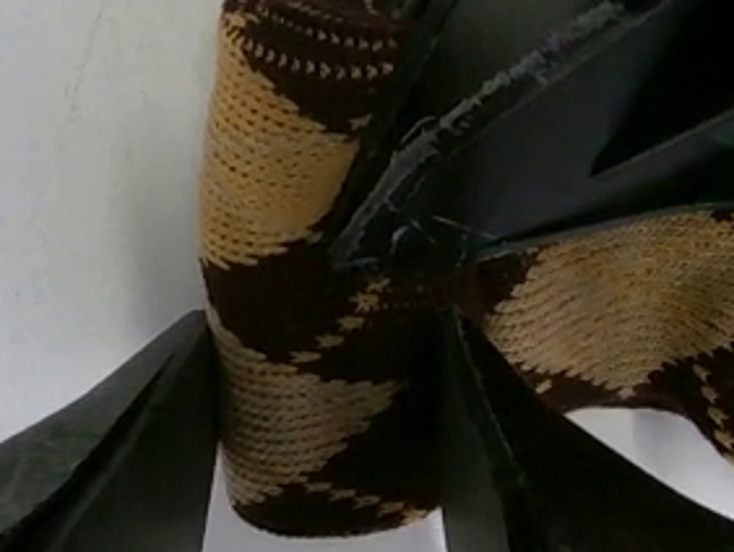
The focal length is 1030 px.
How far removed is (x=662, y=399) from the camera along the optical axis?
6.61 inches

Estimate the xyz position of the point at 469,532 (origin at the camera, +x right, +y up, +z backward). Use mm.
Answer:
(10, -26, -106)

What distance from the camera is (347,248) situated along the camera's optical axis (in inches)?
5.15

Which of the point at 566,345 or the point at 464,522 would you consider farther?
the point at 566,345

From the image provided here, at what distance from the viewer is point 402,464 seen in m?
0.150

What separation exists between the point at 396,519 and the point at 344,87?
6.8 centimetres

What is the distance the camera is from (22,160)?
0.140 m

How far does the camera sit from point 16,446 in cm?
9.7

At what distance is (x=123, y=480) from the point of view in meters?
0.095

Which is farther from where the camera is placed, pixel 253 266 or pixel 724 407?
pixel 724 407

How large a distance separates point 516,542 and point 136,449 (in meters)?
0.040

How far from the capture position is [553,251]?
0.154 metres

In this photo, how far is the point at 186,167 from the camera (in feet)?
0.474

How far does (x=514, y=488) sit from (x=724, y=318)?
0.272 ft

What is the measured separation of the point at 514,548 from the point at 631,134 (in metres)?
0.053

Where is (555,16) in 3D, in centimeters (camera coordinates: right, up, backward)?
(1.6, 2.2, -8.5)

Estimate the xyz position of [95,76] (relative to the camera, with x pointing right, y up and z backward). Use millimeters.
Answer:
(-37, 27, -137)

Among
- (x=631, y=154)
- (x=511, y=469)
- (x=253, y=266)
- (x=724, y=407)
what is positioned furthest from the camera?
(x=724, y=407)

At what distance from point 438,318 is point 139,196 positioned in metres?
0.046

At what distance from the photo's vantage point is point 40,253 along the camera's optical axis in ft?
0.479

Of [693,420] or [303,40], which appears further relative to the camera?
[693,420]

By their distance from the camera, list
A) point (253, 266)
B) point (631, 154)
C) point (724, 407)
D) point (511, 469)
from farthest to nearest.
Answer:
point (724, 407) > point (253, 266) > point (631, 154) > point (511, 469)
